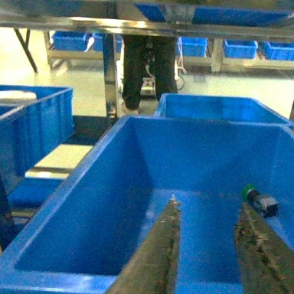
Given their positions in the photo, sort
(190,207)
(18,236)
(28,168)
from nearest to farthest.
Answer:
(18,236), (190,207), (28,168)

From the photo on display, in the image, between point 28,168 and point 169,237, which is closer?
point 169,237

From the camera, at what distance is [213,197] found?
666 millimetres

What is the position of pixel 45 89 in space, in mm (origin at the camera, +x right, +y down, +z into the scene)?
(-353, -204, 1109)

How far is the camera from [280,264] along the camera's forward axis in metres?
0.068

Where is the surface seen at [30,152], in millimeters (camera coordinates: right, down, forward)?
(-283, 11, 781)

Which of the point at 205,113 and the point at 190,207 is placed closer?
the point at 190,207

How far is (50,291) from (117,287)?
17.4 centimetres

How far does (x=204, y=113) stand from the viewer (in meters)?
1.069

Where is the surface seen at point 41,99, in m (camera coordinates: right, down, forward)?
(-0.281, -0.127, 0.847)

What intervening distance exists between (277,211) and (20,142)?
57.4cm

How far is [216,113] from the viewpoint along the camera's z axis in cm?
106.9

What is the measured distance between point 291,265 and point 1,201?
38.3cm

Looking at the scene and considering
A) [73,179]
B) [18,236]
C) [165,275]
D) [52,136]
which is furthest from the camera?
[52,136]

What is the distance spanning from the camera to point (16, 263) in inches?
9.45

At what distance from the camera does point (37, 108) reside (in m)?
0.819

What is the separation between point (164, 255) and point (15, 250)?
0.215m

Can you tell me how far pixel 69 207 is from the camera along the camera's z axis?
33.8 cm

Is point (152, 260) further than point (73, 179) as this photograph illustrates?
No

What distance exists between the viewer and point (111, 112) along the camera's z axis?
1111 millimetres

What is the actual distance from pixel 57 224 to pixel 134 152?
0.377 m

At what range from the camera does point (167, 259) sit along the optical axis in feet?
0.236

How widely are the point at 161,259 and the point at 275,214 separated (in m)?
0.599
